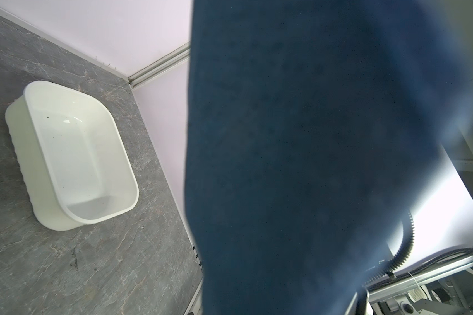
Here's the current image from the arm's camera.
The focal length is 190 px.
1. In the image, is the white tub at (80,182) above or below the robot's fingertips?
In the image, the white tub at (80,182) is above the robot's fingertips.
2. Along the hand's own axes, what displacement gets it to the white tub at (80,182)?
Measured from the fingertips in the end effector's frame, the white tub at (80,182) lies 31.9 centimeters left, 13.8 centimeters down and 24.8 centimeters forward.
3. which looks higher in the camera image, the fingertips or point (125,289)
The fingertips are higher in the camera image.
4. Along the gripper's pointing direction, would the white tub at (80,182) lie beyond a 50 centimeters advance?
nope
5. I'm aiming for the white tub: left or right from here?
In this image, the white tub sits on the gripper's left.
